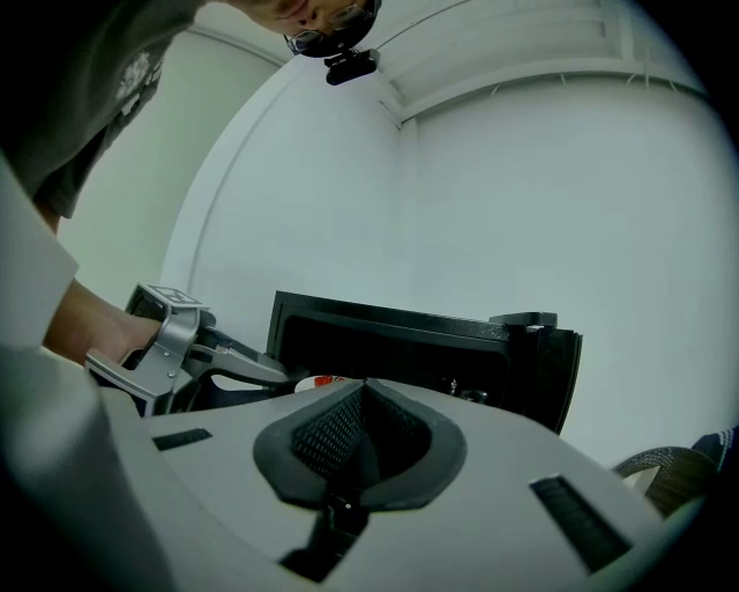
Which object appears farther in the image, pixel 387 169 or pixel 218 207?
pixel 387 169

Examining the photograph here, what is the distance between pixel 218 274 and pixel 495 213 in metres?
1.173

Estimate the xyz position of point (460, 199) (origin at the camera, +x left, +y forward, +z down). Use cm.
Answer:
(-48.4, 81.1, -51.8)

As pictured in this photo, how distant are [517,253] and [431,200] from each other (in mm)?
559

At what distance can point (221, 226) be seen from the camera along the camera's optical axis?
1.497ft

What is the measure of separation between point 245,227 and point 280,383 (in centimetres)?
59.0

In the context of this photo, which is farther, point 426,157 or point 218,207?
point 426,157

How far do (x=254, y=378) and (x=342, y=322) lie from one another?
12.4 cm

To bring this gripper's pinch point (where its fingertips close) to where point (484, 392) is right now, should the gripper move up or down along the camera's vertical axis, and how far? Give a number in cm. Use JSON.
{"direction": "down", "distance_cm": 7.9}

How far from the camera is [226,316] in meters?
0.486

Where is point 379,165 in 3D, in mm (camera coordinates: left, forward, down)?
(-56, 958, -823)

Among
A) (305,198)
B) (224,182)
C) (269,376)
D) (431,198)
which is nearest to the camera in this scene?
(269,376)

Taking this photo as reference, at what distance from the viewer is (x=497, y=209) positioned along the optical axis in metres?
0.683

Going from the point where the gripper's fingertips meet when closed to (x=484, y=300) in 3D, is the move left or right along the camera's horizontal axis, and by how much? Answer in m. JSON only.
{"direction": "right", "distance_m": 0.521}

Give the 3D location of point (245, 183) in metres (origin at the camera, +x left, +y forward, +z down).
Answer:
(0.458, 0.490, -0.410)

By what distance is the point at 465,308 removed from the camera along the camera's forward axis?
756 millimetres

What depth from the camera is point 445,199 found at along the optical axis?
865 millimetres

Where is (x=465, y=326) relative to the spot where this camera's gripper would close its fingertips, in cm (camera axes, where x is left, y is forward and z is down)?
(-11.6, 7.6, -1.7)

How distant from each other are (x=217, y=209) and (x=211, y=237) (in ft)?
0.326

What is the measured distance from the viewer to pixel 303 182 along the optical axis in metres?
0.648

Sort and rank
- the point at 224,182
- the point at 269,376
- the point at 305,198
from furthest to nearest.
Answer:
the point at 305,198
the point at 224,182
the point at 269,376

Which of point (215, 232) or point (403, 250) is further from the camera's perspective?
point (403, 250)

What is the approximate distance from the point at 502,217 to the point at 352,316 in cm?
87.4

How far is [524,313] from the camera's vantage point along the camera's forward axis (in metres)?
0.144

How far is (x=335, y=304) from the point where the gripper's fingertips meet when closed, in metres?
0.142

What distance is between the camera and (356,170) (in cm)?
83.8

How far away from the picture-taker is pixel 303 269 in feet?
2.236
